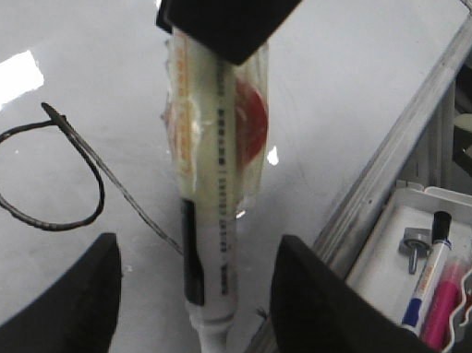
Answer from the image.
The range from the camera to the marker at (x=417, y=309) is three hundred eighty-two millimetres.
Looking through the wrist camera, the vertical separation between the gripper's forward line and the marker at (x=417, y=309) is one hundred ninety-seven millimetres down.
With respect to the fingers, the marker at (x=417, y=309) is located on the right.
